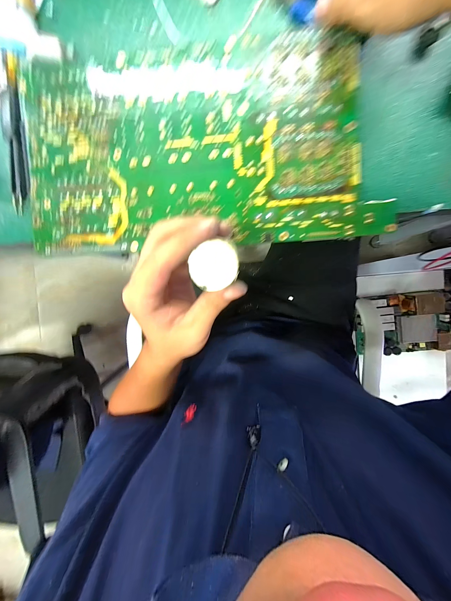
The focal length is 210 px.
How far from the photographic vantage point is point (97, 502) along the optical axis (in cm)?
17.9

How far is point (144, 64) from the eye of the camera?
20.8cm

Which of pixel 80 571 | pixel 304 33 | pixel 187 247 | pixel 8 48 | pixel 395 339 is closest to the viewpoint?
pixel 187 247

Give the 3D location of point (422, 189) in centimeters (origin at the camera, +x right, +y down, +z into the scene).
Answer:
(21.6, -12.2, 22.6)

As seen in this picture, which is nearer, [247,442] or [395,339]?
[247,442]

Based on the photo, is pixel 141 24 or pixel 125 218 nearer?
pixel 125 218

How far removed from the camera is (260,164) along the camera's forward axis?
0.203 m

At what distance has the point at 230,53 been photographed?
0.657ft

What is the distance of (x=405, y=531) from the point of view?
127 mm

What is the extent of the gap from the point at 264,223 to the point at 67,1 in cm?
38.1

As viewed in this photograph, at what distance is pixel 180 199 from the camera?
0.697 ft

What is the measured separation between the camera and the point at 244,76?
200 millimetres

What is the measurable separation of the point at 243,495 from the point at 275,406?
3.48 inches

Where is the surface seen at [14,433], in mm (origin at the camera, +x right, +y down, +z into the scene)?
(-468, 295, 456)

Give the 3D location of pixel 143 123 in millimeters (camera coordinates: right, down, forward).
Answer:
(-85, -181, 210)

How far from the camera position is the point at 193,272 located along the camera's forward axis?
0.427 ft

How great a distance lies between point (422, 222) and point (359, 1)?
911 millimetres

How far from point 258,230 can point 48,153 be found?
0.785ft

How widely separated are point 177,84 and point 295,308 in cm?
37.2

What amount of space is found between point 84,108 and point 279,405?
378 millimetres

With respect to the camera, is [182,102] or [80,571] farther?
[182,102]

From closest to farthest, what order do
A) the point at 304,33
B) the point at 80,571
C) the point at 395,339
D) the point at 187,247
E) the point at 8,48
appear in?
the point at 187,247
the point at 80,571
the point at 304,33
the point at 8,48
the point at 395,339

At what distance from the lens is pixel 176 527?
0.149 metres
